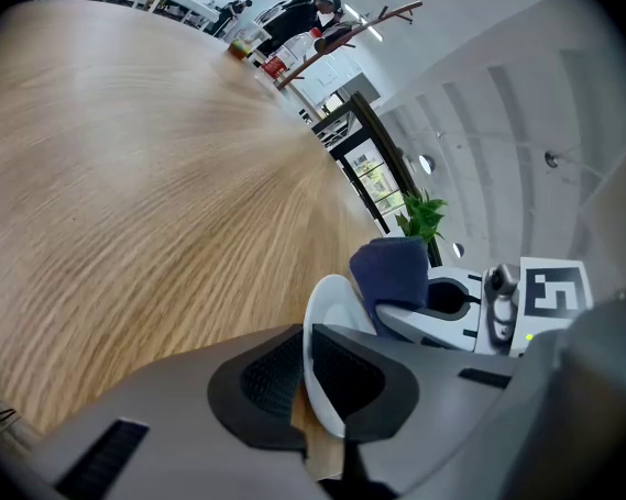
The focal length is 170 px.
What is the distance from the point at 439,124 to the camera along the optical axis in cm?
319.6

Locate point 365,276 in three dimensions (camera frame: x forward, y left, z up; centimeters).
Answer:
(16.7, -5.4, -2.7)

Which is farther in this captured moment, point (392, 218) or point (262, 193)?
point (392, 218)

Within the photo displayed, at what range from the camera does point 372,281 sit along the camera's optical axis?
16.4cm

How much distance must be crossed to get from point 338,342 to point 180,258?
0.305 ft

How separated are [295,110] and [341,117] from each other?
0.257 metres

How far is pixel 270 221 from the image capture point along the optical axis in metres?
0.142

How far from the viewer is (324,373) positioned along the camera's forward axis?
91mm

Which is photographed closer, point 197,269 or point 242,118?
point 197,269

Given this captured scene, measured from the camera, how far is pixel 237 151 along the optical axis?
0.141 meters

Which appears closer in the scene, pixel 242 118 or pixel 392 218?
pixel 242 118

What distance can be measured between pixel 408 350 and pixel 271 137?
290 mm

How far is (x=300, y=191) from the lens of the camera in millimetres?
223

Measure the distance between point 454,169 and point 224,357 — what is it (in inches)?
239.60

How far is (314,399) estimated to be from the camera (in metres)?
0.101

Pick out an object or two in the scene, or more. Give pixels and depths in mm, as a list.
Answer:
- white plate (330, 303): 149 mm

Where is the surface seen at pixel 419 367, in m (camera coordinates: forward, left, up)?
(0.051, -0.042, -0.046)

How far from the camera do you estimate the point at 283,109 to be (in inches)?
14.83
